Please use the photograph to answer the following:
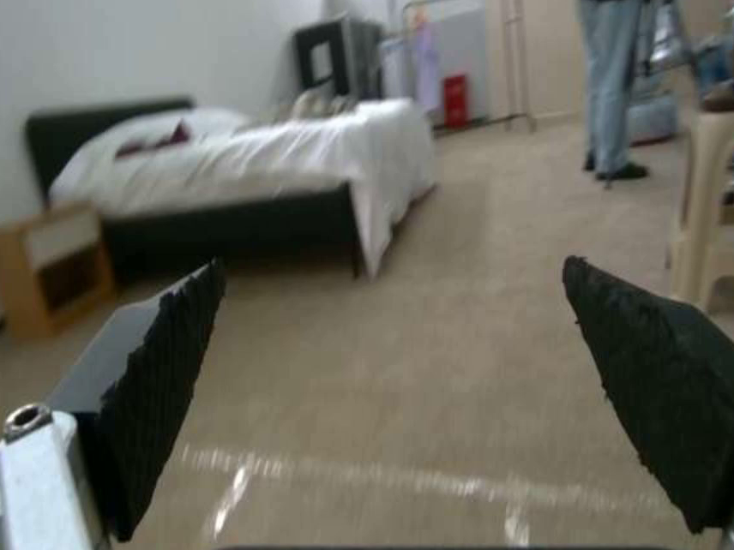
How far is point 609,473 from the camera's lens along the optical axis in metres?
0.841

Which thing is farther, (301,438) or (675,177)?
(675,177)

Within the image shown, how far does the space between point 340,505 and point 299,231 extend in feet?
4.242

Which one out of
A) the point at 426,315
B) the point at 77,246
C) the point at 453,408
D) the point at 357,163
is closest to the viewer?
the point at 453,408

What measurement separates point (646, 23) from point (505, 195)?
3.369 ft

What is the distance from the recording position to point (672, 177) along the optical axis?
2356mm

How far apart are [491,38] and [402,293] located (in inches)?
187.76

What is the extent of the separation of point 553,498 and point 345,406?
0.561m

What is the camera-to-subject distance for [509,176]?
3.136 m

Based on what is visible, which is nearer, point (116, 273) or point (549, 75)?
point (116, 273)

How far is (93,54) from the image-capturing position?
2815 mm

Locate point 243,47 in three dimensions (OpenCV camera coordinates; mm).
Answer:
(-1292, -1793, 4350)

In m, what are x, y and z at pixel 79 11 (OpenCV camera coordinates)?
(-1.912, -1.316, 2.735)

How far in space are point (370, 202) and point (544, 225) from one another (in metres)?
0.910

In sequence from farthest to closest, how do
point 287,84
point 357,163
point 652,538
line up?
point 287,84, point 357,163, point 652,538

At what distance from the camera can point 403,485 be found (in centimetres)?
90.8

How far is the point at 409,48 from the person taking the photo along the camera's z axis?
14.501 feet

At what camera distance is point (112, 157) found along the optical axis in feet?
7.820

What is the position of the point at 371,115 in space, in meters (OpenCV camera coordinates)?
(0.024, -0.641, 2.228)

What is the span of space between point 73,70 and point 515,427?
122.18 inches

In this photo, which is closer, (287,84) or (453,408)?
(453,408)

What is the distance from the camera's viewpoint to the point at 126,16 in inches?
120.94

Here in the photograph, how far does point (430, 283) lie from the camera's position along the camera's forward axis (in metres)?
1.777
